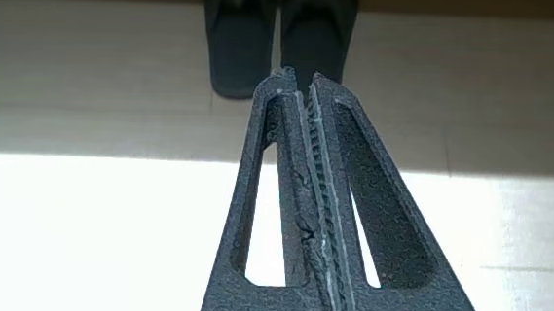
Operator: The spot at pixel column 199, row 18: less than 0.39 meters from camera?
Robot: No.
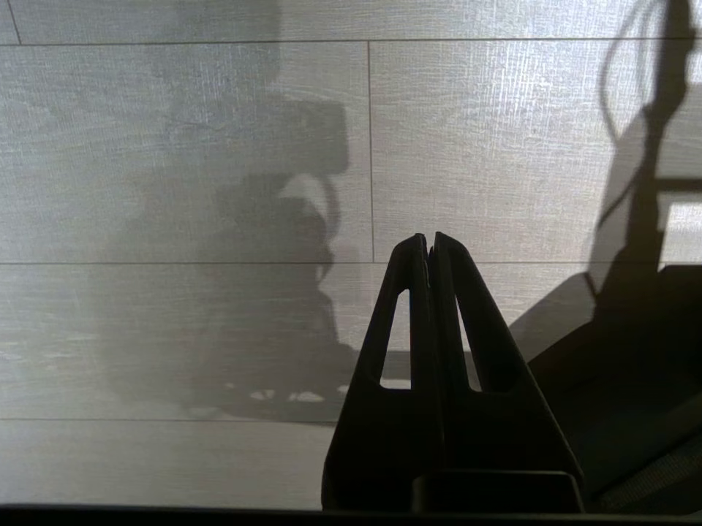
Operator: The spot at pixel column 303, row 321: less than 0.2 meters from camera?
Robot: No.
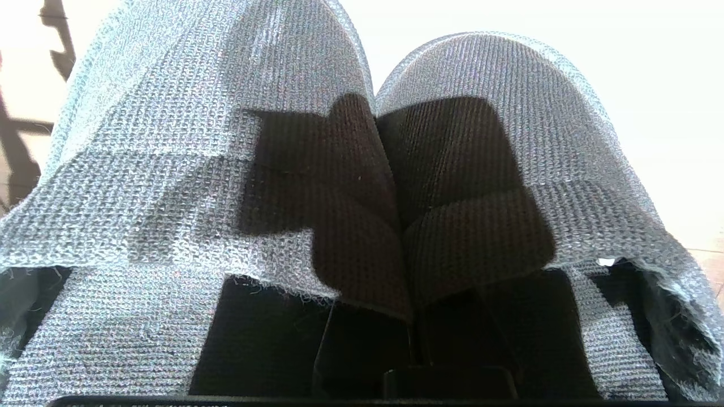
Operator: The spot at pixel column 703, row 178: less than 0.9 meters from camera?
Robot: Yes.
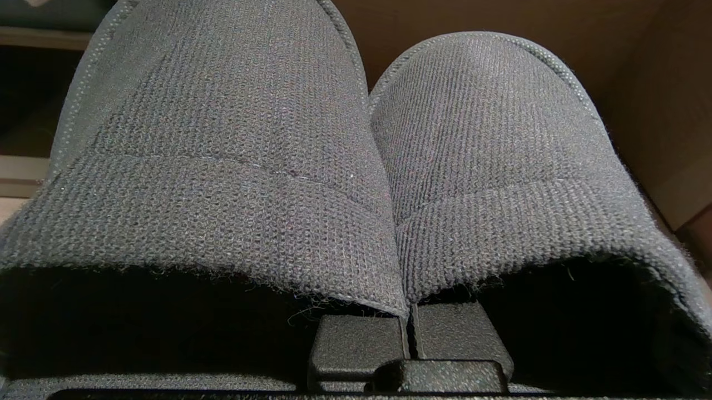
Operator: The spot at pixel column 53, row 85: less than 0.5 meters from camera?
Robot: No.
